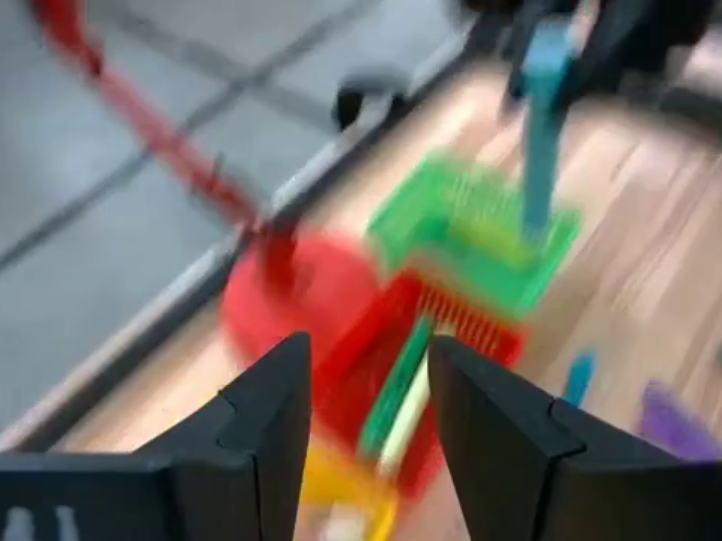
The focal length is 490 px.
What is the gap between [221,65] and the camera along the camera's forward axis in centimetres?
228.4

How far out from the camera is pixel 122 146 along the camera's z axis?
6.470 feet

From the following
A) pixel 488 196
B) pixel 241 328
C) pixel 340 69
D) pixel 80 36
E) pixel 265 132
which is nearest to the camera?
pixel 80 36

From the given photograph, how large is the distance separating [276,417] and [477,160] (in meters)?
0.525

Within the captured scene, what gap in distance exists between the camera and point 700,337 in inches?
16.37

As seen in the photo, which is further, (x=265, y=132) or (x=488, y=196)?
(x=265, y=132)

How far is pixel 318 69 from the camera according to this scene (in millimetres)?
2204

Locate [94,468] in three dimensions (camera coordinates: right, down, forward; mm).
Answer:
(-19, 14, 33)

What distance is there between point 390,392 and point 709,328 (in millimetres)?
275

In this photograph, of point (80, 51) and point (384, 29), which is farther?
point (384, 29)

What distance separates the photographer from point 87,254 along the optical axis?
1.633 metres

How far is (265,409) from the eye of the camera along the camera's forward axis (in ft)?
0.223

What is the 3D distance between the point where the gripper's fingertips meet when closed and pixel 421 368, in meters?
0.292

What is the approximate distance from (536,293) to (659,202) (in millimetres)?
214

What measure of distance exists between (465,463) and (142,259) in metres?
1.699

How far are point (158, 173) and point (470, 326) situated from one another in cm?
175.4

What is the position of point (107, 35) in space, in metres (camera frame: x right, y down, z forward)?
(-1.363, -1.265, 2.532)

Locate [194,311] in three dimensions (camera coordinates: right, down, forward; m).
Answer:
(-0.156, 0.039, 0.449)

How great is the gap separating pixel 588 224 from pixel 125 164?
1.876 m

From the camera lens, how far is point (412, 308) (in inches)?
16.71

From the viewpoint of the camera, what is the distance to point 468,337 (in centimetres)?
40.6

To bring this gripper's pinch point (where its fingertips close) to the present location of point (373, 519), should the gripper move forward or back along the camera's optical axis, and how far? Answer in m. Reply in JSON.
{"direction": "forward", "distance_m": 0.213}

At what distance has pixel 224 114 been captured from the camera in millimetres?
2051

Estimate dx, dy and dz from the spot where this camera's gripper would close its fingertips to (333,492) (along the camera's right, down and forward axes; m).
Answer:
(-0.024, 0.137, 0.231)

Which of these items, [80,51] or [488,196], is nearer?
[80,51]

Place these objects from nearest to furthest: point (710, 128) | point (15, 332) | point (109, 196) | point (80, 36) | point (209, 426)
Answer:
point (209, 426)
point (80, 36)
point (710, 128)
point (15, 332)
point (109, 196)

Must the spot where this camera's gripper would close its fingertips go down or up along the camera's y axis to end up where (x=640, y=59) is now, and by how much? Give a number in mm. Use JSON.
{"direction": "up", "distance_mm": 120}
